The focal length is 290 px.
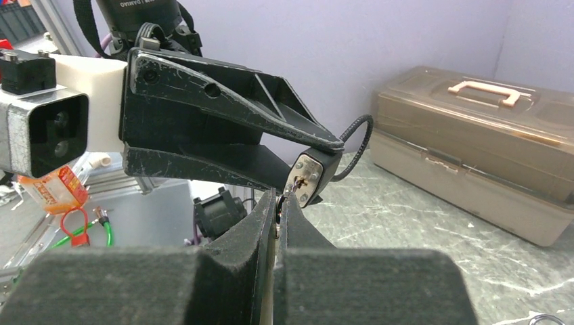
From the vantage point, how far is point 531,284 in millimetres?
475

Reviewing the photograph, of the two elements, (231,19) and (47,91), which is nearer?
(47,91)

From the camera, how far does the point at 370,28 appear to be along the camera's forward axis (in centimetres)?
69.4

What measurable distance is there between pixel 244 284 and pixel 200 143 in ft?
0.559

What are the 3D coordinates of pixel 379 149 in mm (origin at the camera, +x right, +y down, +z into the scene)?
(217, -30, 730)

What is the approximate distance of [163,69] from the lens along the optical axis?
0.160m

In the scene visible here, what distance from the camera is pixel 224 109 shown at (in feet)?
0.564

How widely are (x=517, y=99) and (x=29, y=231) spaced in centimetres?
116.4

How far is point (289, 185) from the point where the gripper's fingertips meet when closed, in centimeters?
2.1

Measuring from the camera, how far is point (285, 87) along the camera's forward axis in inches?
8.40

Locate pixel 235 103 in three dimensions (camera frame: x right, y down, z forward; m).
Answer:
(-0.033, -0.034, 0.170)

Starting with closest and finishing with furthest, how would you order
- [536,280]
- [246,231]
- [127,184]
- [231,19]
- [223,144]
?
[246,231]
[223,144]
[536,280]
[231,19]
[127,184]

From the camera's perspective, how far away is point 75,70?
0.164m

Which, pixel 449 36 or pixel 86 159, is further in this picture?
pixel 86 159

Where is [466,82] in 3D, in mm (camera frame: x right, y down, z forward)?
(370, -166, 618)

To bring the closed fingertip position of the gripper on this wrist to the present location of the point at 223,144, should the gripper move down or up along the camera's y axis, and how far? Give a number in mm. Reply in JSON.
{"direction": "up", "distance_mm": 31}

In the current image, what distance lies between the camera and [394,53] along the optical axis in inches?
28.99

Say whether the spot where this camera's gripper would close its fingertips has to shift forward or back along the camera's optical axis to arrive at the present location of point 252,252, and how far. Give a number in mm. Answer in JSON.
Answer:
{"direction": "back", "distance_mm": 78}

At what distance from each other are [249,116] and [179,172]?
0.204 feet

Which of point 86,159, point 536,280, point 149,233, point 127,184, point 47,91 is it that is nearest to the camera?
point 47,91

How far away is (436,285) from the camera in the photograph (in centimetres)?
3.1

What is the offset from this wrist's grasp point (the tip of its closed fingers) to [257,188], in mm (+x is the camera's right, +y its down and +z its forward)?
(-17, -1, 39)

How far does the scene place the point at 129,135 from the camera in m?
0.180

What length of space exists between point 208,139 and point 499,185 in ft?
1.732

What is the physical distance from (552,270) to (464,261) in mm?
133

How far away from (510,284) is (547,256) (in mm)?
99

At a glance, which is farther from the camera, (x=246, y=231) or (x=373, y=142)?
(x=373, y=142)
